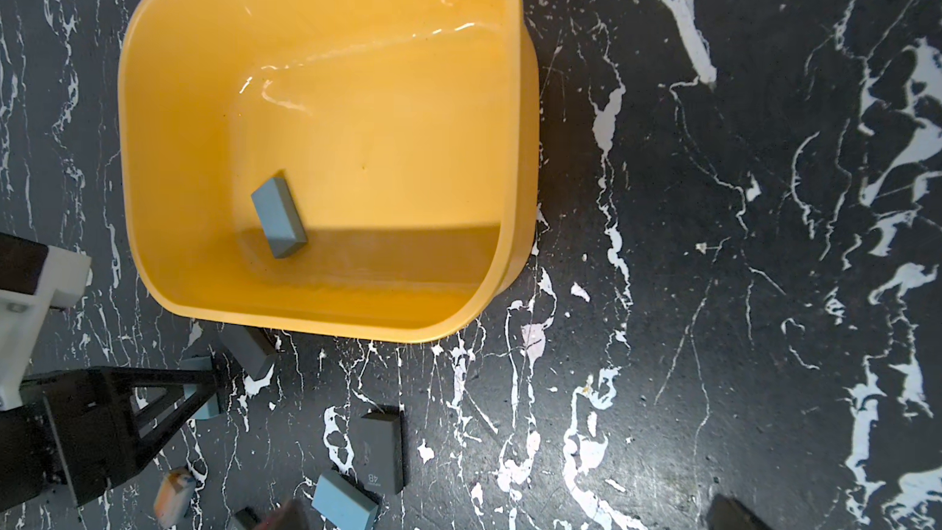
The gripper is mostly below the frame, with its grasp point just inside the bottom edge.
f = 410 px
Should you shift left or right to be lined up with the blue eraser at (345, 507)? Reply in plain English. Relative to the gripper, the blue eraser at (345, 507) is on the left.
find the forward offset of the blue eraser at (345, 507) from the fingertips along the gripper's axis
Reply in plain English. Along where the gripper points, the separation between its tips and the blue eraser at (345, 507) is 11.5 centimeters.
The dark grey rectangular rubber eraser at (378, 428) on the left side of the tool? yes
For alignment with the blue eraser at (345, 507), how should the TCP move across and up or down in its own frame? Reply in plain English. The sideways and vertical offset from the gripper's axis to the blue eraser at (345, 507) is 11.2 centimeters left and 15.0 centimeters down.
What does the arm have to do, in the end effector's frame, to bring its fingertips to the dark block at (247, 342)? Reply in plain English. The fingertips will meet the dark block at (247, 342) after a gripper-frame move of 19.0 centimeters left, 7.4 centimeters down and 17.8 centimeters forward.
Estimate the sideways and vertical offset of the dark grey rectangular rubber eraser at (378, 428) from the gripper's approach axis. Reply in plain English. The in-plane displacement from the gripper axis to the dark grey rectangular rubber eraser at (378, 428) amounts to 8.5 centimeters left and 9.7 centimeters down.
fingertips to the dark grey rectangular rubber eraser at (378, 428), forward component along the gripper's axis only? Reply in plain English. In the gripper's forward direction, the gap from the tips to the dark grey rectangular rubber eraser at (378, 428) measures 12.5 centimeters.
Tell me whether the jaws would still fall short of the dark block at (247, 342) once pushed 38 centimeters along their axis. no
